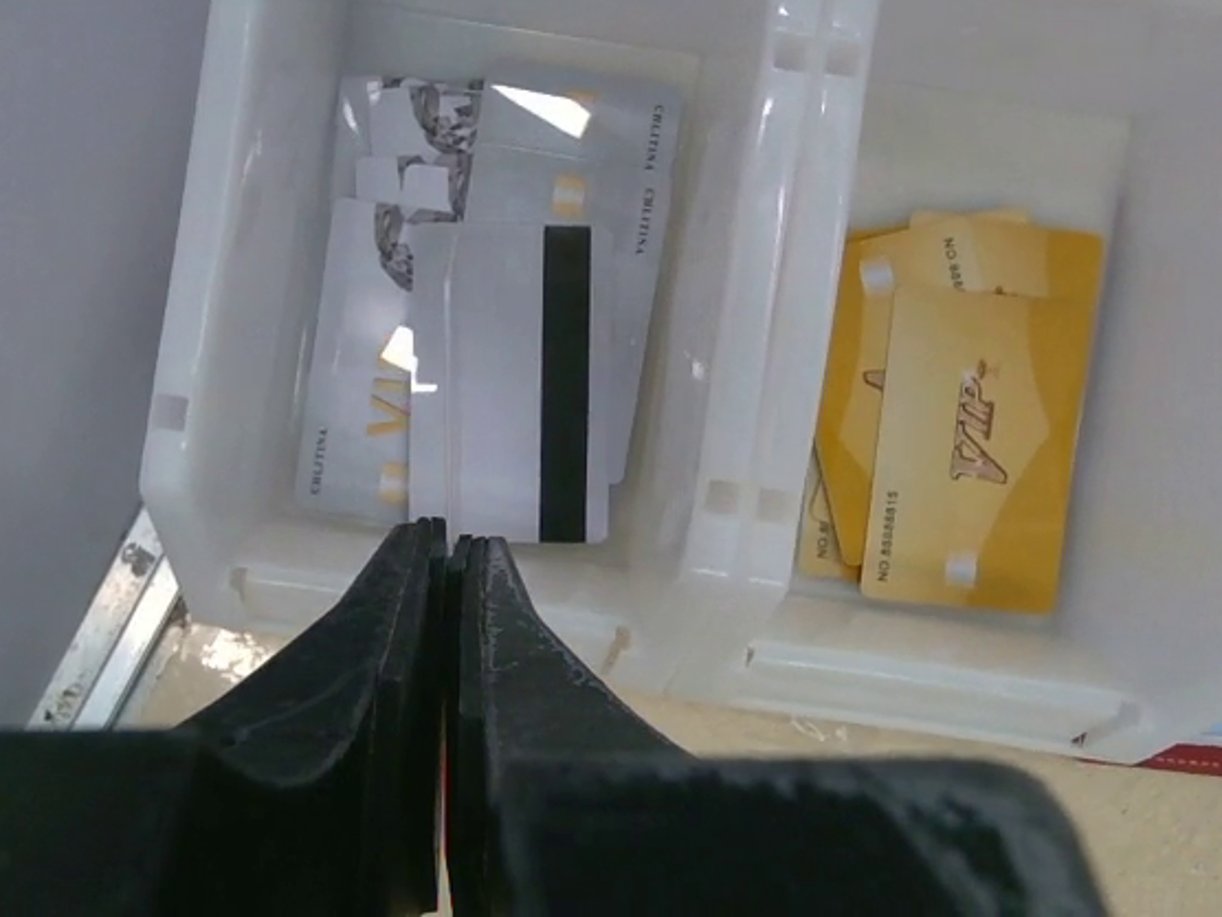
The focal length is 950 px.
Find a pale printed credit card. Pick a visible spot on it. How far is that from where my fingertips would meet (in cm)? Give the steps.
Where the fingertips would meet: at (455, 551), depth ~ 14.8 cm
Pale printed credit card: at (992, 350), depth ~ 25.6 cm
Forward = object depth - fingertip depth = 25.6 - 14.8 = 10.8 cm
Right of the fingertips ~ 14.0 cm
Down from the fingertips ~ -3.6 cm
Total distance = sqrt(forward**2 + right**2 + down**2) = sqrt(10.8**2 + 14.0**2 + (-3.6)**2) = 18.0 cm
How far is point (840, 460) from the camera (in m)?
0.26
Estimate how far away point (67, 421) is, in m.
0.24
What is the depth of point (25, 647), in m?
0.25
